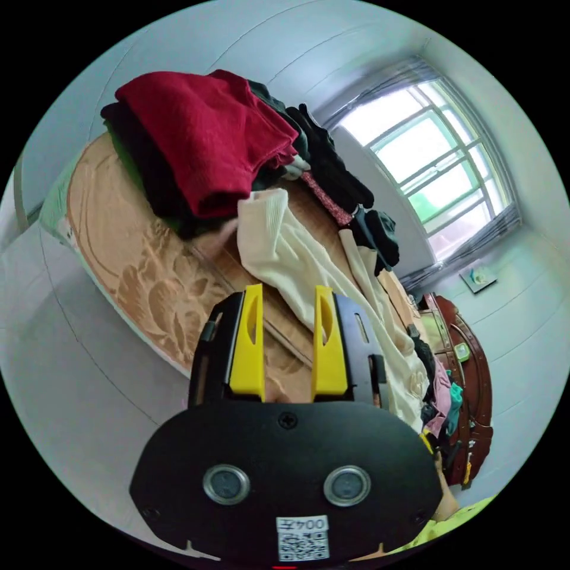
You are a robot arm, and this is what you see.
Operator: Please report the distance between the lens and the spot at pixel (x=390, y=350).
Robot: Maybe 438 mm.
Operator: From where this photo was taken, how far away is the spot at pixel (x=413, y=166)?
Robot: 1407 mm, roughly.
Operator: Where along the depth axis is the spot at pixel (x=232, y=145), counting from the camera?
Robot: 146 mm, roughly.
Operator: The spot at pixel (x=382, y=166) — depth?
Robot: Roughly 1500 mm from the viewpoint.
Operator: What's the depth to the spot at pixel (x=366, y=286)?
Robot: Its depth is about 517 mm.
